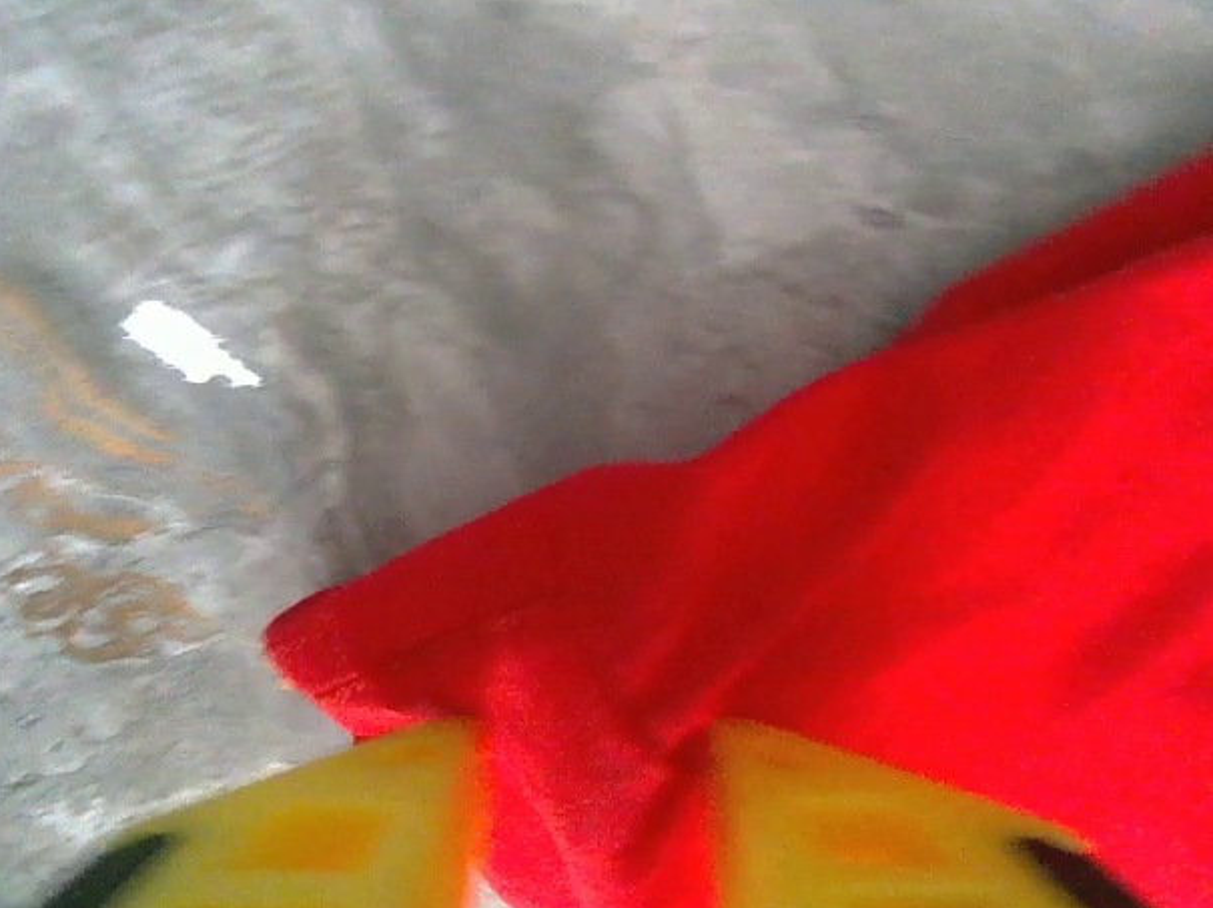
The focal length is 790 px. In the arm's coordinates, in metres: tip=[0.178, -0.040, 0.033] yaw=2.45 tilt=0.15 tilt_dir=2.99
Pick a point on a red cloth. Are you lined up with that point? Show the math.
Red cloth: pixel (939, 568)
Spot straight below the gripper: (586, 729)
Gap right in the image ≈ 0.046 m
Gap up in the image ≈ 0.018 m
Image right, in the arm's axes = (cos(yaw), sin(yaw)) = (cos(2.45), sin(2.45)) = (-0.770, 0.638)
Image up, in the arm's axes = (-sin(yaw), cos(yaw)) = (-0.638, -0.770)
Move = gap right × image right + gap up × image up = 0.046 × (-0.770, 0.638) + 0.018 × (-0.638, -0.770) = (-0.047, 0.015) m
New position = tip + move = (0.178, -0.040) + (-0.047, 0.015) = (0.131, -0.025) m
Distance to move = √((-0.047)² + 0.015²) = 0.049 m
Lined up (within 0.02 m)? 0.049 ≥ 0.02, so no
